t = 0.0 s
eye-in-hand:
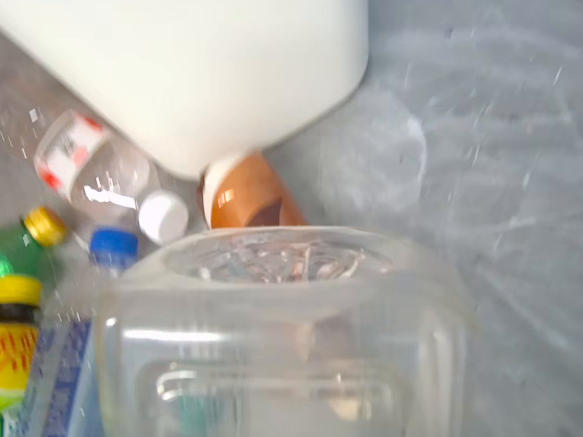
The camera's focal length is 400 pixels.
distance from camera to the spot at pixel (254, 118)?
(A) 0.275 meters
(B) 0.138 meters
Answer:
A
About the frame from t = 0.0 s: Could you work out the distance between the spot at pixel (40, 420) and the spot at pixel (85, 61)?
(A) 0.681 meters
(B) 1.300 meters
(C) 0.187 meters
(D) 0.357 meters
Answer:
C
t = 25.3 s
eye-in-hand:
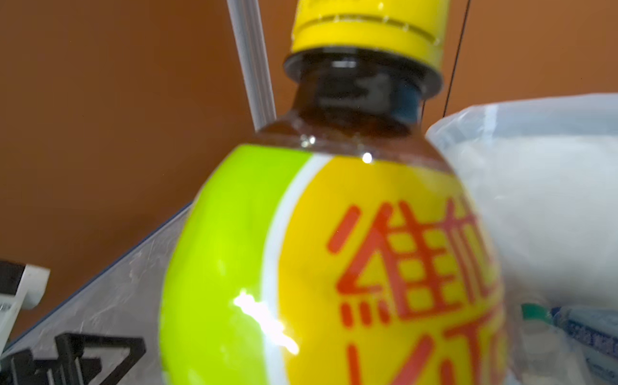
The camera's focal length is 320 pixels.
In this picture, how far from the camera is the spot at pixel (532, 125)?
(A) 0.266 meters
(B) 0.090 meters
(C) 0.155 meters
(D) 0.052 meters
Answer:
A
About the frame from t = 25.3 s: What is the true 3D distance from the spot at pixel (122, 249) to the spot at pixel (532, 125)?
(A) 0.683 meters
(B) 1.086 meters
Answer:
A
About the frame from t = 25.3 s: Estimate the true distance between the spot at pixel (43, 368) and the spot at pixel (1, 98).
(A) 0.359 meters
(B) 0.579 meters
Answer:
A
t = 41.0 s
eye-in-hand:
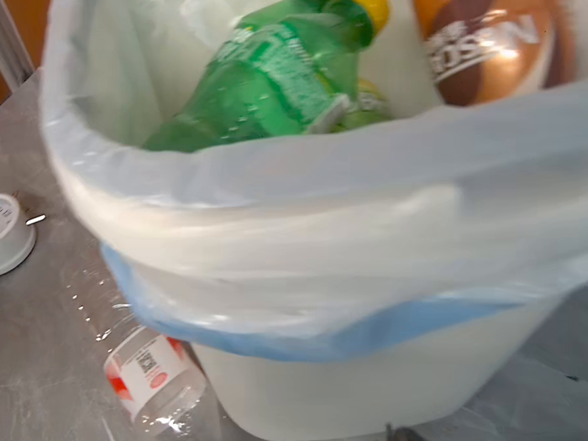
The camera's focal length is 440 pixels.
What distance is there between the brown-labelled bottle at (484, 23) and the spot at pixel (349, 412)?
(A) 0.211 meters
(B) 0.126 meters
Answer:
A
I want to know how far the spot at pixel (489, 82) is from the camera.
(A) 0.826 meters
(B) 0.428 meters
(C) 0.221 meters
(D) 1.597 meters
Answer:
C
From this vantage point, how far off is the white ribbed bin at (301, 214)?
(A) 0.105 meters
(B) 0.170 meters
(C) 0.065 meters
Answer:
A
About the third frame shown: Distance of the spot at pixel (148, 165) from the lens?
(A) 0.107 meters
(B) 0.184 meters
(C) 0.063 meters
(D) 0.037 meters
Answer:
A
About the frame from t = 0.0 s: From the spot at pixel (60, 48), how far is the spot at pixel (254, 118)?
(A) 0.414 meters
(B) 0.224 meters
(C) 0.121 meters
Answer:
C
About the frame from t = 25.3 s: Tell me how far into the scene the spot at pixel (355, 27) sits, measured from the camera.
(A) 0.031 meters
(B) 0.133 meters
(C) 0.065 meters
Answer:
C
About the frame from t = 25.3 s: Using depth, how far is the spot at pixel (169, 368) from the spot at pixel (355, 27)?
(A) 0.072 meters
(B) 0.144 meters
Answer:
A
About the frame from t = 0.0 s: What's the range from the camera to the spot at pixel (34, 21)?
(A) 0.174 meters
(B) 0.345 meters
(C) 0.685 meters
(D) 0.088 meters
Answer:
A
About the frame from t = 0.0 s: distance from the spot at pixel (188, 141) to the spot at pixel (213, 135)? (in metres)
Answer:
0.018 meters
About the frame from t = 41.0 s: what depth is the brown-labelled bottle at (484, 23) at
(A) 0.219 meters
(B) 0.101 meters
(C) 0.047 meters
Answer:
A
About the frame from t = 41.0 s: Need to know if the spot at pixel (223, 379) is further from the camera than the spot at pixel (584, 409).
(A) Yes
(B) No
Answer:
B
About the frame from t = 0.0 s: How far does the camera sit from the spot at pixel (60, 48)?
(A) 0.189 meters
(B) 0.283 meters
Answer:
A
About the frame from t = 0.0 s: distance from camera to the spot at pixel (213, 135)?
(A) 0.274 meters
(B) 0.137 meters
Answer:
A
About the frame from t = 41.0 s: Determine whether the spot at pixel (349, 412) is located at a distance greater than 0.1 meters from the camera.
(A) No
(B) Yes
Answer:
B
